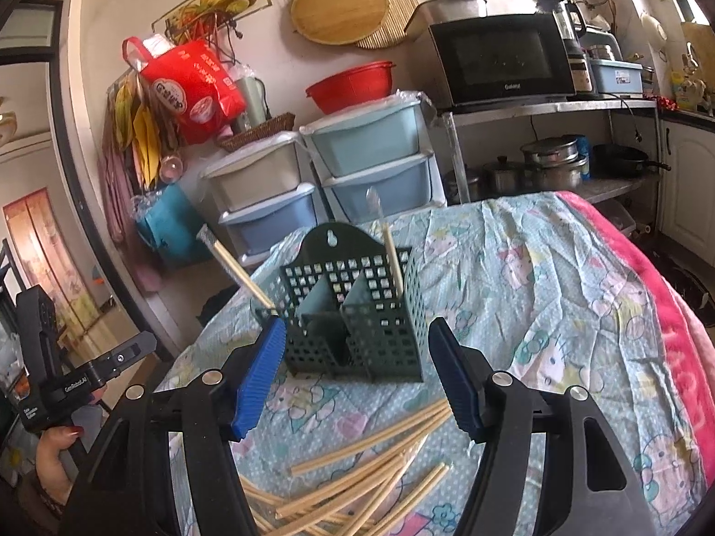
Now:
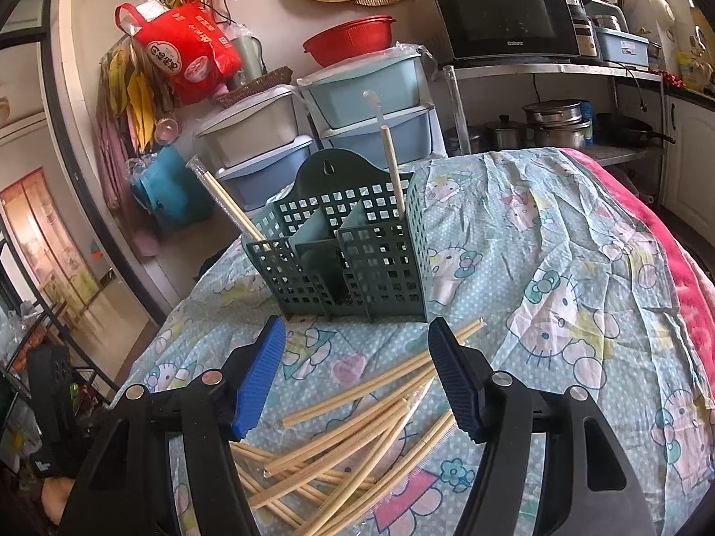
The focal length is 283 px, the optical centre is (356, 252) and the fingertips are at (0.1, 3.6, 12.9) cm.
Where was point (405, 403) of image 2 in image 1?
[402, 457]
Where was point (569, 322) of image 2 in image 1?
[555, 380]
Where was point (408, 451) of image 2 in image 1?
[404, 498]
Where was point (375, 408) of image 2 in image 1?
[375, 461]
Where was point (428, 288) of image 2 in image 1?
[425, 351]
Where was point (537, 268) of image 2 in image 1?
[528, 329]
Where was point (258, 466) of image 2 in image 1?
[270, 509]
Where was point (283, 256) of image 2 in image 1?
[289, 320]
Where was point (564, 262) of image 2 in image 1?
[554, 322]
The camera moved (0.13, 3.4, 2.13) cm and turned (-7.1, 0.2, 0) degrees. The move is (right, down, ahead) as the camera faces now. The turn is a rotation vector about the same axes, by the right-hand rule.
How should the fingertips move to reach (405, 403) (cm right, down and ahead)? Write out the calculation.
Match in image 1: (402, 457)
Lens distortion: too large to triangulate
Depth by eye: about 18.5 cm
Right of the camera: about 3.6 cm
Down from the camera: about 11.1 cm
Offset = (right, down, depth) - fingertips = (3.6, 11.1, 18.5) - (0.1, 3.6, 12.9) = (3.5, 7.5, 5.6) cm
Between the fingers? no
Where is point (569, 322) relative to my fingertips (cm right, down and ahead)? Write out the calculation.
Match in image 1: (555, 380)
Lens distortion: too large to triangulate
Depth by eye: about 19.1 cm
Right of the camera: about 18.7 cm
Down from the camera: about 6.2 cm
Offset = (right, down, depth) - fingertips = (18.7, 6.2, 19.1) - (0.1, 3.6, 12.9) = (18.6, 2.6, 6.2) cm
Between the fingers? no
